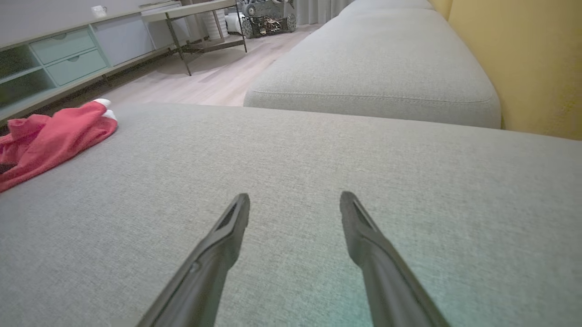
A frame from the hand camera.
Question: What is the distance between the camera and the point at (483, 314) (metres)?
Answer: Around 0.112 metres.

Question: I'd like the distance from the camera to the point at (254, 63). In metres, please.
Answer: Close to 1.959 metres.

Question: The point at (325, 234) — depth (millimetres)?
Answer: About 159 millimetres.

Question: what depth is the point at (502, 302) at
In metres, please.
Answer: Roughly 0.115 metres.

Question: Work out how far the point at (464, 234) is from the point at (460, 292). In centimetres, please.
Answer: They're about 4.2 centimetres apart.

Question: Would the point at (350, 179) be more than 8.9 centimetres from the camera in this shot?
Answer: yes

